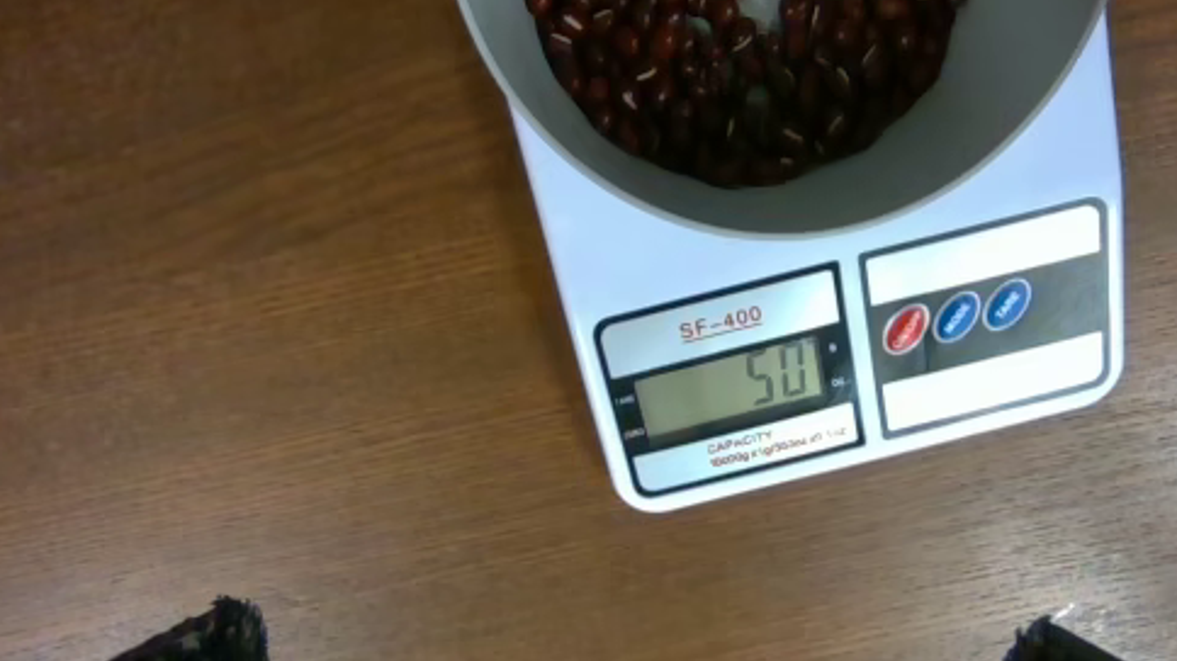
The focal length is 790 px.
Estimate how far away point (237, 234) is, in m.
0.224
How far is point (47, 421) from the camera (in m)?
0.234
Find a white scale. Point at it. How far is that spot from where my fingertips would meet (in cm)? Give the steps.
Where the fingertips would meet: at (643, 659), depth ≈ 9.5 cm
White scale: at (803, 356), depth ≈ 22.0 cm
Forward = object depth - fingertip depth = 22.0 - 9.5 = 12.5 cm
Right of the fingertips ≈ 4.3 cm
Down from the fingertips ≈ -4.0 cm
Distance = sqrt(forward^2 + right^2 + down^2) = sqrt(12.5^2 + 4.3^2 + (-4.0)^2) = 13.8 cm
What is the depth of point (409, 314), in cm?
23.2
